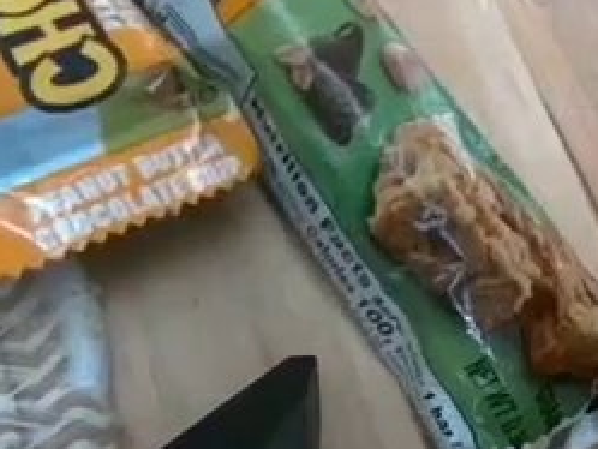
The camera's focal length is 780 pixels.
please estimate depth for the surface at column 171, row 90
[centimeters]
10 cm
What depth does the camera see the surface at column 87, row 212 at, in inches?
4 in
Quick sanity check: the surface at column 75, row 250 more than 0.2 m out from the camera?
No
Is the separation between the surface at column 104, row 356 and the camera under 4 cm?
No
